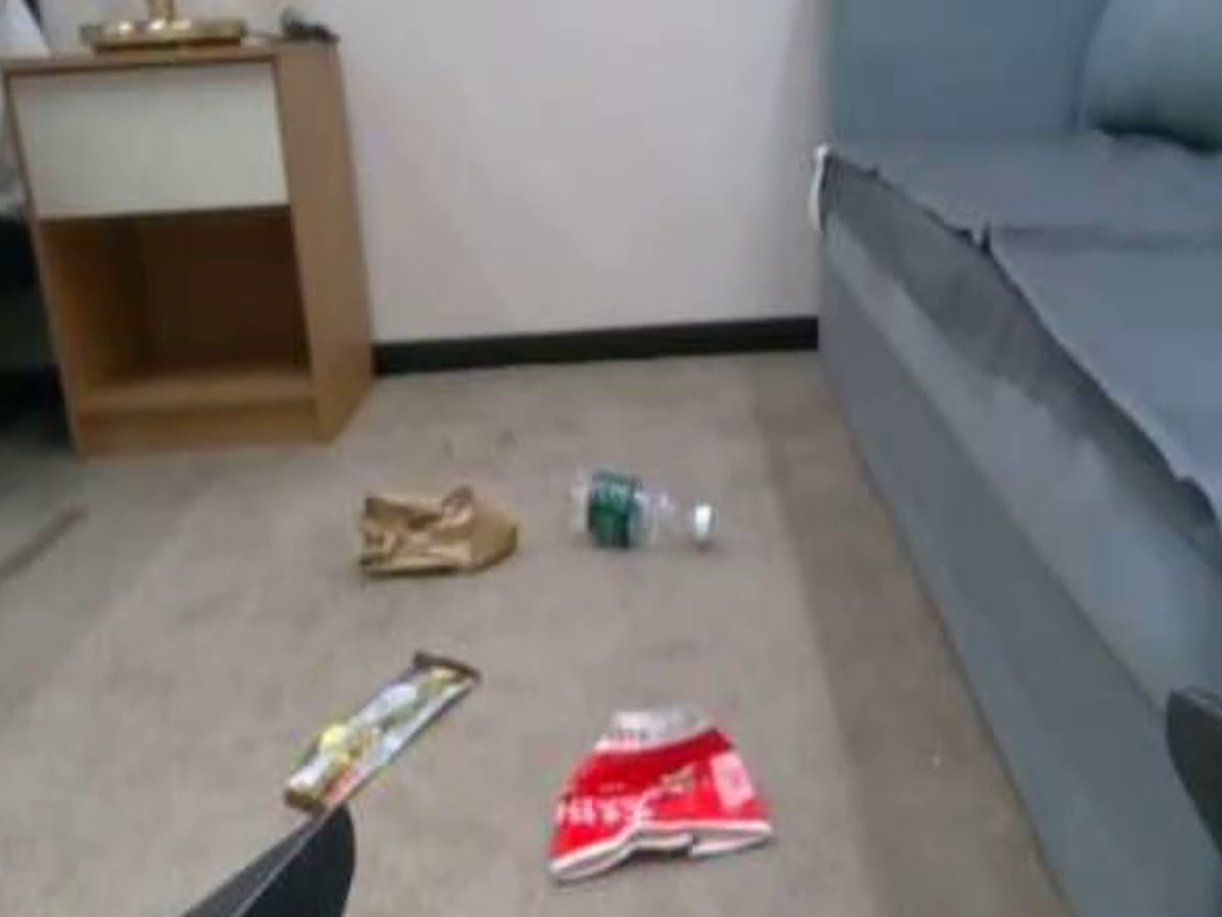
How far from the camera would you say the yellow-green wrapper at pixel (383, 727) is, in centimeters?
Its depth is about 90.0 centimeters.
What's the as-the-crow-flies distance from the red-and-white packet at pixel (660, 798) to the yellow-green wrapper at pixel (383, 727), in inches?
Around 10.9 inches.
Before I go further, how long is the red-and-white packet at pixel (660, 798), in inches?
Around 5.8 inches long.
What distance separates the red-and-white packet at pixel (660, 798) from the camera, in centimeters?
Somewhere near 77.5 centimeters.
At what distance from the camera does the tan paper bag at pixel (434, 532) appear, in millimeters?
Maybe 1163 millimeters.
